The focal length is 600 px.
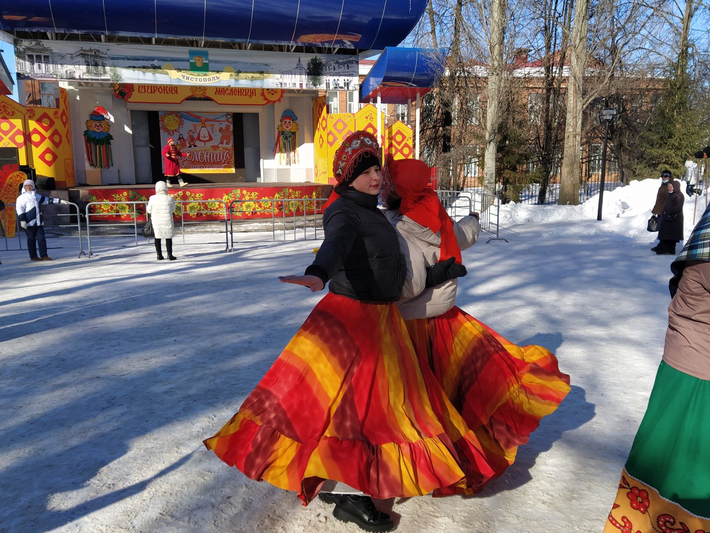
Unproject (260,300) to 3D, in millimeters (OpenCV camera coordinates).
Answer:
(-1236, 448, 7809)

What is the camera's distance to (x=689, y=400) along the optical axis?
238 centimetres

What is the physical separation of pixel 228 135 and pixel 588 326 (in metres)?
17.6

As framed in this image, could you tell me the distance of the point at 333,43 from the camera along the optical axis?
1729 cm

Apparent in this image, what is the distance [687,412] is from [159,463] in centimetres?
284

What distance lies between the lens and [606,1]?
60.3 feet

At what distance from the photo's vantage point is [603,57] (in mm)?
20028

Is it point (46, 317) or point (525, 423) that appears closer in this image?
point (525, 423)

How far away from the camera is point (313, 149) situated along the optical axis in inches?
861

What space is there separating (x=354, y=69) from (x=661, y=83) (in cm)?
1665

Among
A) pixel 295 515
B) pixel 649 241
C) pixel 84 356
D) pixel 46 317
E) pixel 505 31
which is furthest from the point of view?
pixel 505 31

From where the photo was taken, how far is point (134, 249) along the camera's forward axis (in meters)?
13.1

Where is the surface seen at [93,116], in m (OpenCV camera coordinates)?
(-8.54, -4.89, 19.63)

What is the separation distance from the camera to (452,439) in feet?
9.60

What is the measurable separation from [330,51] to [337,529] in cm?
1735

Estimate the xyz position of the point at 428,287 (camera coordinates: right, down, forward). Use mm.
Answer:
(401, 116, 3274)

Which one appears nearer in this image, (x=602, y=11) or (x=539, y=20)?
(x=602, y=11)

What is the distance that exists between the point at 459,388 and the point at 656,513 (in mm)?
1119

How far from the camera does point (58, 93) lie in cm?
1863

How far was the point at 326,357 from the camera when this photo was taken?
276 centimetres

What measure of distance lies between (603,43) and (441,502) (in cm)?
1907

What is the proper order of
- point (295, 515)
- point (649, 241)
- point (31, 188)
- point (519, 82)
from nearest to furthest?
1. point (295, 515)
2. point (31, 188)
3. point (649, 241)
4. point (519, 82)

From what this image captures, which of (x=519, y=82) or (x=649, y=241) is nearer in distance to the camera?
(x=649, y=241)
